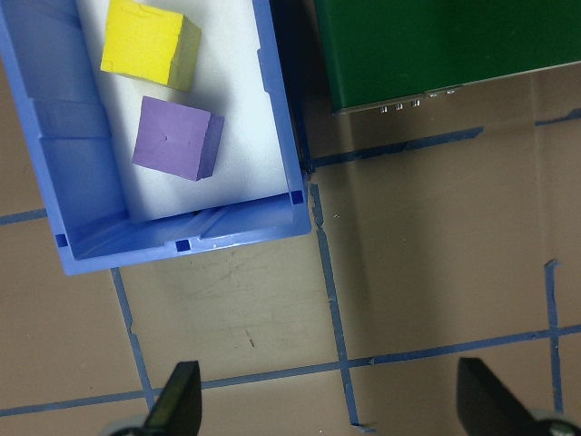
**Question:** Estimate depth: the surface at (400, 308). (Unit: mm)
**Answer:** 478 millimeters

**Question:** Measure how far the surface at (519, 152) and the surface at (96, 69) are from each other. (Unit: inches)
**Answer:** 17.1 inches

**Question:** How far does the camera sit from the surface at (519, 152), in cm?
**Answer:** 43.6 centimeters

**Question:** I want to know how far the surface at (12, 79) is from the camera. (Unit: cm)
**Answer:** 31.0 centimeters

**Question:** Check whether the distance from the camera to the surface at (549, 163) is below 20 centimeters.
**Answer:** nope

